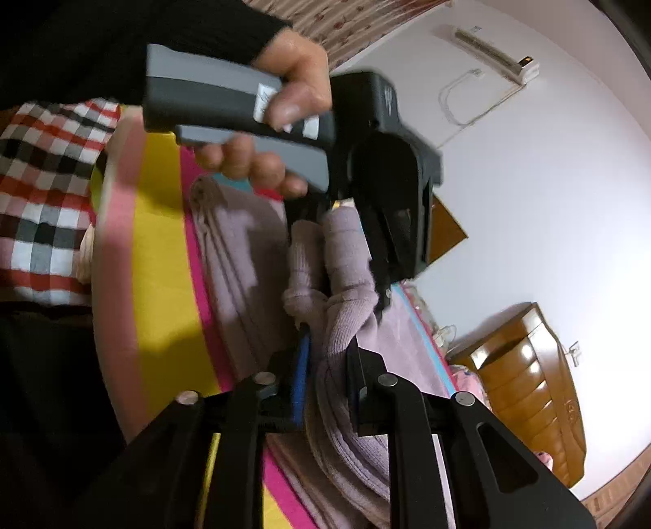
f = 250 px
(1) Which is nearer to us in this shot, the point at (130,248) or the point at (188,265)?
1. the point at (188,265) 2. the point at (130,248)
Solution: 2. the point at (130,248)
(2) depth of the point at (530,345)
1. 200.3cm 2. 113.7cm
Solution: 2. 113.7cm
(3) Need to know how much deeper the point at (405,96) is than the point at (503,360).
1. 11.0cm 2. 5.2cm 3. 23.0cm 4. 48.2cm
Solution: 4. 48.2cm
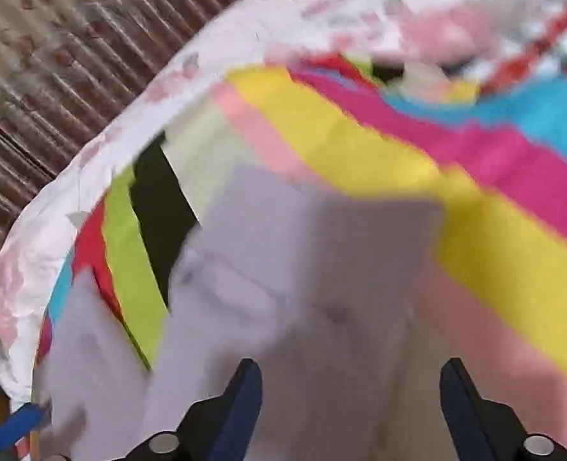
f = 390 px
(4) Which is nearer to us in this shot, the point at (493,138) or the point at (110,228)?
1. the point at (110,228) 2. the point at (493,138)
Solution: 2. the point at (493,138)
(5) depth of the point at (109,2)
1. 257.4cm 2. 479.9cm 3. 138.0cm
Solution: 3. 138.0cm
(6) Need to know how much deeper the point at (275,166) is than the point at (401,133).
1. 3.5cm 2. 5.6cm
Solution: 1. 3.5cm
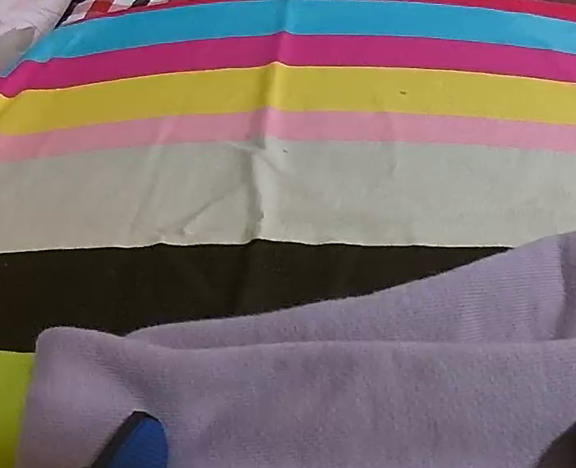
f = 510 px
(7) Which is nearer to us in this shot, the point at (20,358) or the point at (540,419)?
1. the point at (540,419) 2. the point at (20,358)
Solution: 1. the point at (540,419)
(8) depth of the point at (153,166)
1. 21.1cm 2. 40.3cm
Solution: 1. 21.1cm
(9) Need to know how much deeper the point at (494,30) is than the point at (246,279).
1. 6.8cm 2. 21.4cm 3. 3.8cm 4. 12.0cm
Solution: 4. 12.0cm
